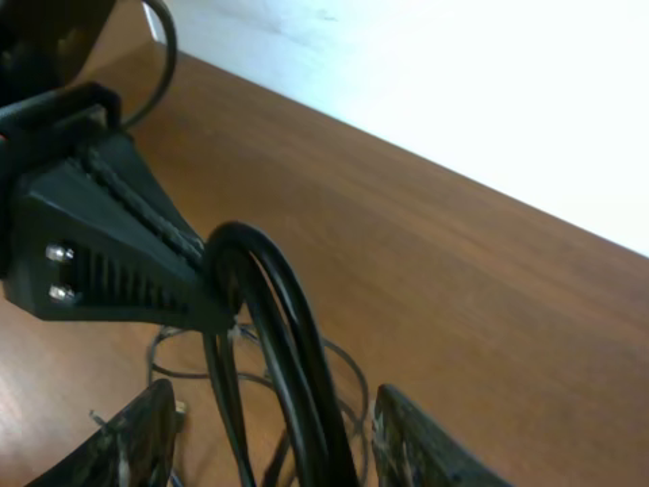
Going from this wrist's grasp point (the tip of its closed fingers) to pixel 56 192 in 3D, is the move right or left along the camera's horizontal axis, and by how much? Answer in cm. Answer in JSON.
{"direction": "left", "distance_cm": 7.3}

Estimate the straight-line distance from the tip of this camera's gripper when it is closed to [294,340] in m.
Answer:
0.014

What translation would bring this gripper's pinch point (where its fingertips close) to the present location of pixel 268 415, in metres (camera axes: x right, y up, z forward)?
(-0.050, -0.150, 0.373)

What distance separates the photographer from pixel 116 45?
932 mm

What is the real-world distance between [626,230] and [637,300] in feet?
0.314

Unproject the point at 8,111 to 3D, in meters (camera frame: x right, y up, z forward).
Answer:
(-0.112, 0.047, 0.143)

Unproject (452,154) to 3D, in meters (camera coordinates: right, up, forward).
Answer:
(0.194, 0.136, 0.698)

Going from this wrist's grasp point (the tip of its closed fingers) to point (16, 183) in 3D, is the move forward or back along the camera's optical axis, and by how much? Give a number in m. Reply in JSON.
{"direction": "forward", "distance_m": 0.031}

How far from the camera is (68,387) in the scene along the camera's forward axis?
1.569ft

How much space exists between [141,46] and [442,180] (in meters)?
0.757

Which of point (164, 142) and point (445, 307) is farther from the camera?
point (164, 142)

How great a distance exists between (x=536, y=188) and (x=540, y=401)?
0.300 meters

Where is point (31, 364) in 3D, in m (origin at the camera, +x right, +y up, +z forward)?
(-0.354, -0.147, 0.494)

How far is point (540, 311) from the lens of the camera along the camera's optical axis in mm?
555

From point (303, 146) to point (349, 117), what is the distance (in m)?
0.102

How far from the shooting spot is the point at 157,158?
73.0 centimetres

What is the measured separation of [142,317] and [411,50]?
23.32 inches

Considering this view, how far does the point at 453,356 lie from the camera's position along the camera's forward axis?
516 mm

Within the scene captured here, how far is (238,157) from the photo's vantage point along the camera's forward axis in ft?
2.403

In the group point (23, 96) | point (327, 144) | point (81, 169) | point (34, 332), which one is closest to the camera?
point (23, 96)

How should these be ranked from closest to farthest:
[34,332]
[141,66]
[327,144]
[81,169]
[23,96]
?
1. [23,96]
2. [81,169]
3. [34,332]
4. [327,144]
5. [141,66]

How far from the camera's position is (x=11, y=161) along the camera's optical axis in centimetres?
12.7

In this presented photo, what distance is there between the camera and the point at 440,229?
2.085ft

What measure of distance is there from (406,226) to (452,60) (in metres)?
0.230

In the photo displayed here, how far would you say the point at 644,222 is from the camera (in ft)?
1.925

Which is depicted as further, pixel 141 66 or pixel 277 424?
pixel 141 66

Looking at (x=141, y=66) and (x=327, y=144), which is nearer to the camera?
(x=327, y=144)
